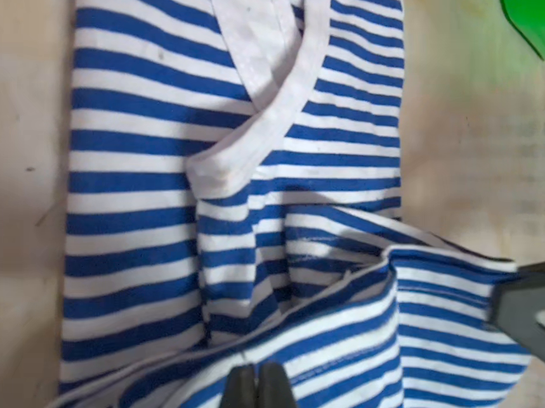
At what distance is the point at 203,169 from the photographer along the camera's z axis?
119 millimetres

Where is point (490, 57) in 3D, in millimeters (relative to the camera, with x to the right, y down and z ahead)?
(181, -116, 354)

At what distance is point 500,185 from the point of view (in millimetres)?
377

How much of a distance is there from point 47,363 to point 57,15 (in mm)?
78

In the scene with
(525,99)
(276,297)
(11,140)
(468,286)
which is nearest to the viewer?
(11,140)

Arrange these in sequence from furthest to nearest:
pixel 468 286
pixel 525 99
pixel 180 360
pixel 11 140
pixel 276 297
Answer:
pixel 525 99 > pixel 468 286 > pixel 276 297 > pixel 180 360 > pixel 11 140

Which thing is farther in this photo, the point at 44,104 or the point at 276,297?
the point at 276,297

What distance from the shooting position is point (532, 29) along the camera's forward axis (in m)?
0.387

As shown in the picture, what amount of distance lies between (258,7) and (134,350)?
4.18 inches

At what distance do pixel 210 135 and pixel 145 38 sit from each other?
33mm

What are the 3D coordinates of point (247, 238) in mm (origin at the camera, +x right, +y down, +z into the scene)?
(-8, 9, 127)

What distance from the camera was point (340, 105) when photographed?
176 mm

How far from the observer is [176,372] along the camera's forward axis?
0.110m

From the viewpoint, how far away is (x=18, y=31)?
0.090 metres

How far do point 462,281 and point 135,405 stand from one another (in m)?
0.131

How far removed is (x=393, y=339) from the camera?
15.4cm

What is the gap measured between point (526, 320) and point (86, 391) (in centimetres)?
15.9

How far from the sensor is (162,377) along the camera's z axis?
10.9 cm

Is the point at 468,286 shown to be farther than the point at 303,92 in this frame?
Yes

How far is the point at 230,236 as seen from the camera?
0.407ft

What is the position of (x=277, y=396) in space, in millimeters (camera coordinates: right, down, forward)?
(1, 33, 86)

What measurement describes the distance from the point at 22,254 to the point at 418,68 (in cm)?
22.5
